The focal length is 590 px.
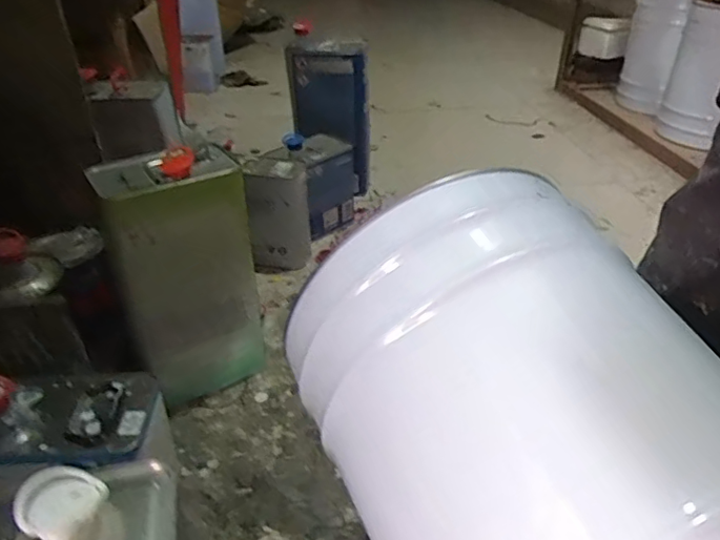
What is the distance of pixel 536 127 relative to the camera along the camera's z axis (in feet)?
5.24

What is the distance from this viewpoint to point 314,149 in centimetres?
110.5

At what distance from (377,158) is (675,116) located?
2.504ft

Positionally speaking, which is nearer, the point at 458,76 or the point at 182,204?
the point at 182,204

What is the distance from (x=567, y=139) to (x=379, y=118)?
49.9 cm

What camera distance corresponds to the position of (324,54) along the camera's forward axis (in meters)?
1.14

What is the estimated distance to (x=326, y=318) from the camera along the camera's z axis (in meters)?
0.40

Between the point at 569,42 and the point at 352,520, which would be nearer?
the point at 352,520

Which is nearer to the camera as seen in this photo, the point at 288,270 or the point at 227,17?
the point at 288,270

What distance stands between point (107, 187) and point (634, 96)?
1.45 meters

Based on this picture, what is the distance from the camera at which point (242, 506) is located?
68.3 centimetres

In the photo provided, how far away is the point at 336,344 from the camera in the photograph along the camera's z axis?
0.39 m

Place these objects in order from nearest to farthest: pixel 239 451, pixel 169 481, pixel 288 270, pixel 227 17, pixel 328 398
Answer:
pixel 169 481, pixel 328 398, pixel 239 451, pixel 288 270, pixel 227 17

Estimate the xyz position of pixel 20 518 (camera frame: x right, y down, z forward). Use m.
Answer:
(-0.180, 0.132, 0.314)

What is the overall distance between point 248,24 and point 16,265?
1.90 meters

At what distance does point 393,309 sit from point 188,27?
1.61 metres

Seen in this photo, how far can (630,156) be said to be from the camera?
1438 mm

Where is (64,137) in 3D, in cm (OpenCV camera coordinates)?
(-40.1, -18.0, 80.2)

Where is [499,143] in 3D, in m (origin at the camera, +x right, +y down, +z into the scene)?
(0.369, -0.334, 1.558)

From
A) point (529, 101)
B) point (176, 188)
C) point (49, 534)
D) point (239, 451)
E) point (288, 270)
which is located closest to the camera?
point (49, 534)

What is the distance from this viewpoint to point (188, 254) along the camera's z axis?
0.72 metres

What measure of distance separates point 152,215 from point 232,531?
0.36m

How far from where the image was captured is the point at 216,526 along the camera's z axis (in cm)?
66.2
